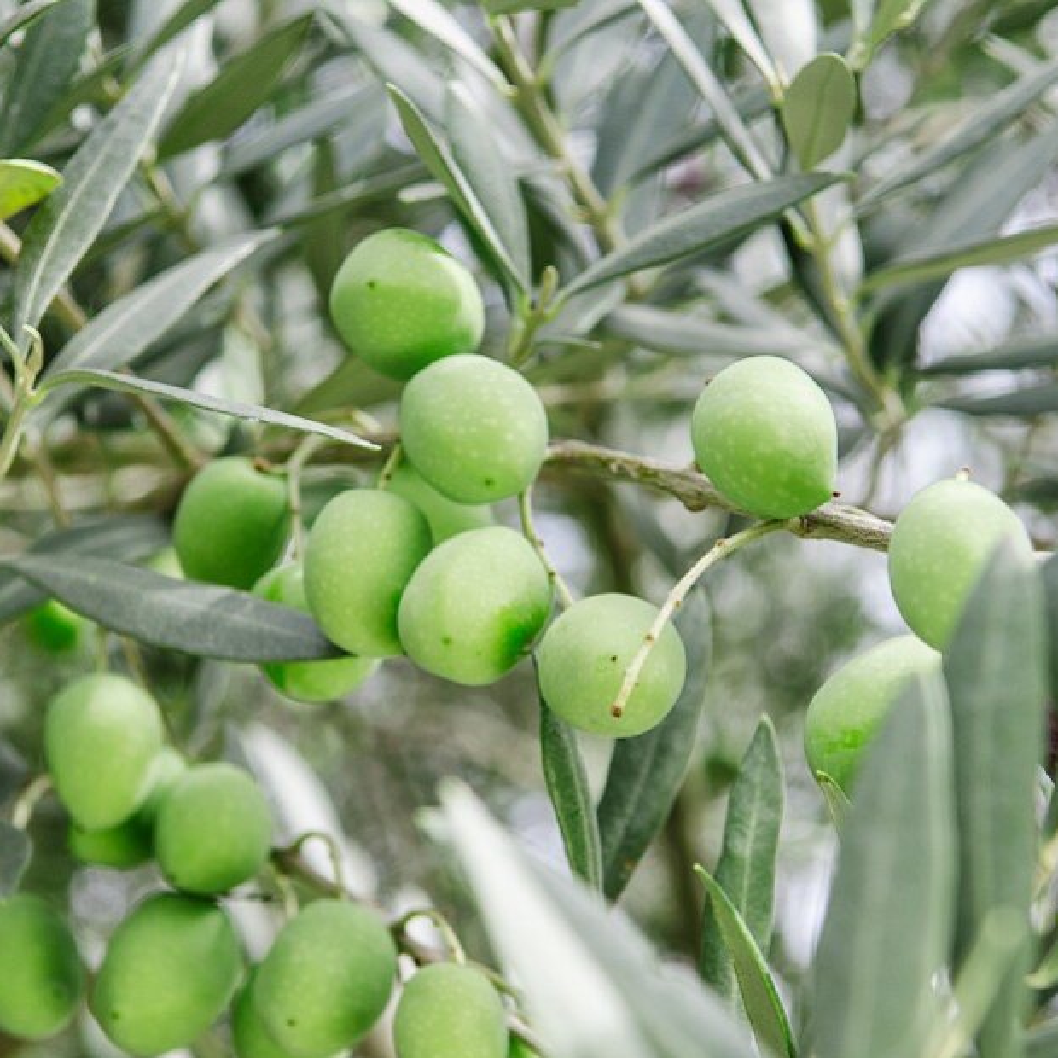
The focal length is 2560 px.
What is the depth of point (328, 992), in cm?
38.2
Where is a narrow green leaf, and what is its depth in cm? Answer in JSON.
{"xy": [883, 929], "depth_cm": 24.2}
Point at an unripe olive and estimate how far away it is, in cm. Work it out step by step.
Position in the image: (364, 567)
Endpoints: (350, 652), (374, 490)
Size in pixels = sqrt((374 - 350)^2 + (652 - 490)^2) = 164 px
Actual size ≈ 2.3 cm
Depth = focal length * actual size / size in pixels = 2560 * 2.3 / 164 = 35.9 cm
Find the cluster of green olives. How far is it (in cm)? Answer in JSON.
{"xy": [212, 961], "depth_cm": 40.6}
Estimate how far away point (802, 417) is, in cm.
32.7
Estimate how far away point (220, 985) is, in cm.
40.8
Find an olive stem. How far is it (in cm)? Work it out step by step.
Position in the image: (676, 601)
Endpoints: (610, 715), (767, 521)
Size in pixels = sqrt((767 - 610)^2 + (715 - 521)^2) = 250 px
Actual size ≈ 3.2 cm
Depth = focal length * actual size / size in pixels = 2560 * 3.2 / 250 = 32.8 cm
